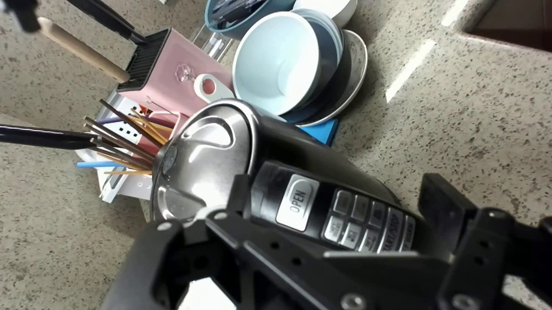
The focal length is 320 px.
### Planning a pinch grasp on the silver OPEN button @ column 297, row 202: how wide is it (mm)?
It measures about 17 millimetres.

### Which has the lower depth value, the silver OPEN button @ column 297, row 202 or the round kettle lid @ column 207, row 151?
Going with the silver OPEN button.

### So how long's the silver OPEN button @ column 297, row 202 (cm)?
Looks like 3 centimetres.

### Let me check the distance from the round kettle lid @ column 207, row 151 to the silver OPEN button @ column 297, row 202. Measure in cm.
Best guess: 8 centimetres.

